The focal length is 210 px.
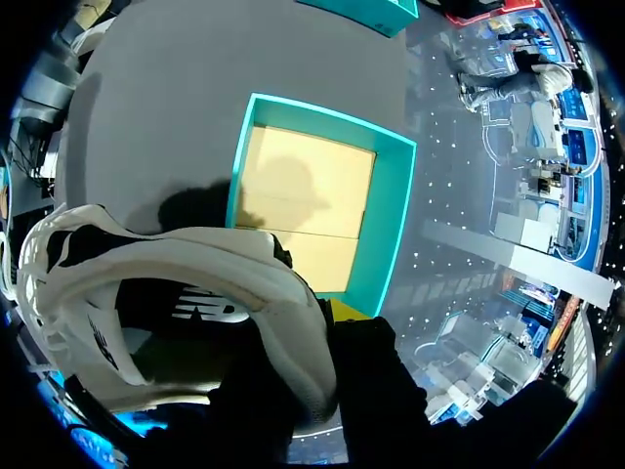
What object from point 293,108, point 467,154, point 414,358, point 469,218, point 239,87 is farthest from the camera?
point 414,358

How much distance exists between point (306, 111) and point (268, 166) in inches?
5.88

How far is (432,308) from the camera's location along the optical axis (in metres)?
0.68

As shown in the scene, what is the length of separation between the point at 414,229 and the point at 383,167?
0.23 m

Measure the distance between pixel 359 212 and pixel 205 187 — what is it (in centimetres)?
34.4

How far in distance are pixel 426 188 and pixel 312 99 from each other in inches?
15.62

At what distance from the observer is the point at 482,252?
744mm

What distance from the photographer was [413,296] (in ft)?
2.03

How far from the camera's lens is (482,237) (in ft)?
2.35

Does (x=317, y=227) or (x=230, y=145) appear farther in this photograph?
(x=317, y=227)

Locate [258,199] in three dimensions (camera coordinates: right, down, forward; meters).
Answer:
(-0.118, -0.051, 0.403)

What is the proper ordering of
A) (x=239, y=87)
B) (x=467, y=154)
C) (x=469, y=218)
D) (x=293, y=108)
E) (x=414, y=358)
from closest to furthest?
(x=293, y=108) < (x=239, y=87) < (x=467, y=154) < (x=469, y=218) < (x=414, y=358)

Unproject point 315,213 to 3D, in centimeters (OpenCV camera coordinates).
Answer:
(-0.2, -2.6, 44.6)

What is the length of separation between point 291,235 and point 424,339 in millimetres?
769

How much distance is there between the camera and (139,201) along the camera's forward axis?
0.32 metres

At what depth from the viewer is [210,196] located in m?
0.37

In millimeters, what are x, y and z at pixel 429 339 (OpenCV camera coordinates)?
(513, 522, 741)

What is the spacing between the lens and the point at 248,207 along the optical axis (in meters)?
0.40

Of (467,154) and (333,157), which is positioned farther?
(467,154)

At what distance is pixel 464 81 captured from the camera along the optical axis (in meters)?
0.50

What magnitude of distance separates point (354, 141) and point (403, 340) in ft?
2.39

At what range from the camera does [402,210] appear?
0.36 m

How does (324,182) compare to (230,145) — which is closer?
(230,145)
